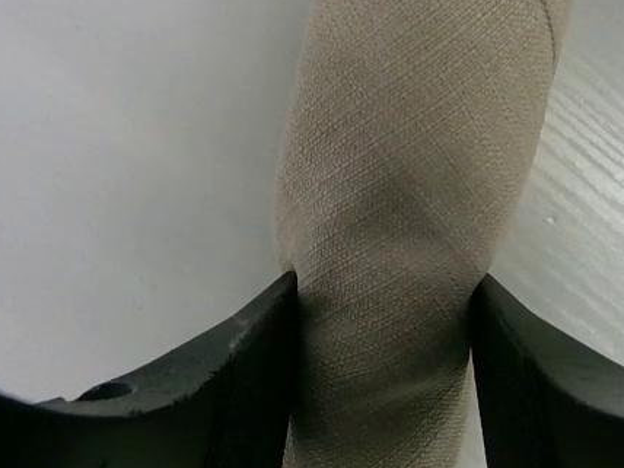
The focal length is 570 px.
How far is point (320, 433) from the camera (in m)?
0.13
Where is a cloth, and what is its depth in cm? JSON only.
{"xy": [442, 2], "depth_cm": 11.4}
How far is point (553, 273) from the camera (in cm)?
14.8
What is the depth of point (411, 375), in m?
0.13
